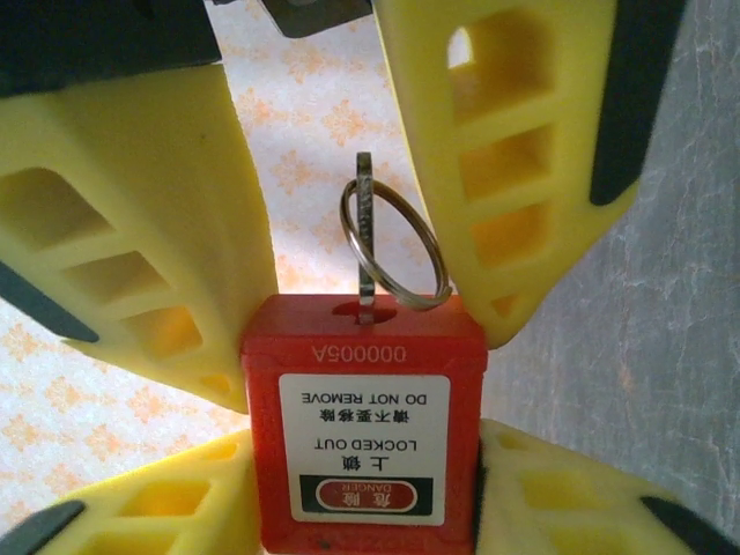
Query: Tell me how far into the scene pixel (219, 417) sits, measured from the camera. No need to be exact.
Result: 66 cm.
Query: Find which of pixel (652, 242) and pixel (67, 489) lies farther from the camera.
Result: Pixel (67, 489).
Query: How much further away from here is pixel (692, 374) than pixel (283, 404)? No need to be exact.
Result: 16 cm.
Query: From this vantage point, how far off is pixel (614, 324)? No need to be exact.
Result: 30 cm.
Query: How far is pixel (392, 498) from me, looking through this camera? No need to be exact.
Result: 8 cm.
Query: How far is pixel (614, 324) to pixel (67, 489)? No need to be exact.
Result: 79 cm.
